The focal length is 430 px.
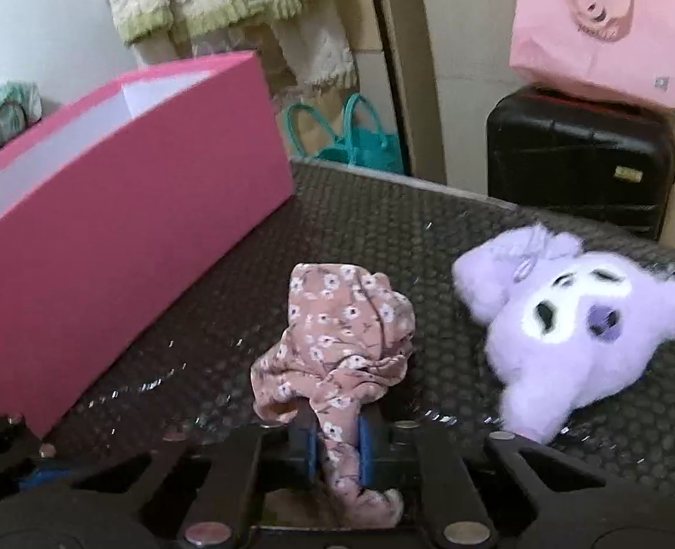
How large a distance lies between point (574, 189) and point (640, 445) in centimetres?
65.7

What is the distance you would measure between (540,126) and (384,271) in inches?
23.34

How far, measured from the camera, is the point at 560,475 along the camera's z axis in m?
0.069

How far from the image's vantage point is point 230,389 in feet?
0.648

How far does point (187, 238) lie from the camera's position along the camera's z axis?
9.89 inches

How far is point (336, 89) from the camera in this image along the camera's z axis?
1187mm

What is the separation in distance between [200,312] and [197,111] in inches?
4.55

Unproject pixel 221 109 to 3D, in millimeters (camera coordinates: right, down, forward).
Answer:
(-68, -99, 242)

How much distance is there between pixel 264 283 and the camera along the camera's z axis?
251 millimetres

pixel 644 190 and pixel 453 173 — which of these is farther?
pixel 453 173

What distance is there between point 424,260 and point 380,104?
3.627 ft

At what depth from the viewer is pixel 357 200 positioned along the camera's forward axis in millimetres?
296

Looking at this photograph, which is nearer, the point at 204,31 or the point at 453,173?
the point at 204,31

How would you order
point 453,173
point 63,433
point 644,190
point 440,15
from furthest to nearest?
point 453,173
point 440,15
point 644,190
point 63,433

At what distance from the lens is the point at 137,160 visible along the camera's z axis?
0.682ft

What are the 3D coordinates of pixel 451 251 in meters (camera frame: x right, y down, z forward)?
(0.063, -0.013, 0.238)

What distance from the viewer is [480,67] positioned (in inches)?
33.89
